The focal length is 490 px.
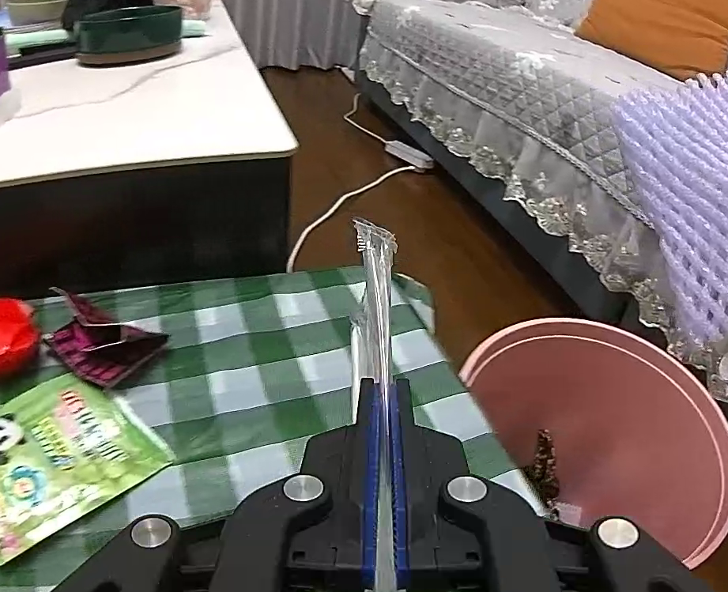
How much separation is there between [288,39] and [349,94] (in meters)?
0.476

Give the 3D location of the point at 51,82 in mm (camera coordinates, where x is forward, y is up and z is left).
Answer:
(412, 225, 344)

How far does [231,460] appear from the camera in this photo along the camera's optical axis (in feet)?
0.780

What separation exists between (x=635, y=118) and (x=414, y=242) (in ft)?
2.587

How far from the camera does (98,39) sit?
1.460 ft

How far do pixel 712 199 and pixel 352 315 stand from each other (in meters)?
0.236

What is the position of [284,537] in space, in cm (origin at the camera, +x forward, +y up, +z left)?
(6.9, -3.8, 1.3)

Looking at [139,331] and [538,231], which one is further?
[538,231]

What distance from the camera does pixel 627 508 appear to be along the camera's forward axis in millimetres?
410

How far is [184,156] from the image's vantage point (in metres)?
0.284

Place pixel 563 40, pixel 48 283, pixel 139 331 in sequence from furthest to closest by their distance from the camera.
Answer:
pixel 563 40 > pixel 48 283 > pixel 139 331

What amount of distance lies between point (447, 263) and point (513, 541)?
88.8 cm

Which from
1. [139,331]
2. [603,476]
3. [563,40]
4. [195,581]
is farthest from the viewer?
[563,40]

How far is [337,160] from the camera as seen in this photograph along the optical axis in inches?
49.68

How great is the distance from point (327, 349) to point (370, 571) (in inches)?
9.45

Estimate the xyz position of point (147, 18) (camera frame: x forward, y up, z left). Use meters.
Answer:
(0.456, 0.316, 0.256)

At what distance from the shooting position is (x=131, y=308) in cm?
31.3

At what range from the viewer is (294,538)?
0.073m

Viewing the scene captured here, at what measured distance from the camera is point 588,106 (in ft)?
2.188

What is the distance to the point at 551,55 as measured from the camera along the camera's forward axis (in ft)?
2.656

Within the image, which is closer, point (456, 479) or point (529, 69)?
point (456, 479)

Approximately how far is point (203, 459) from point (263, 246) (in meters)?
0.165

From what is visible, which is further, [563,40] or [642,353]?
[563,40]
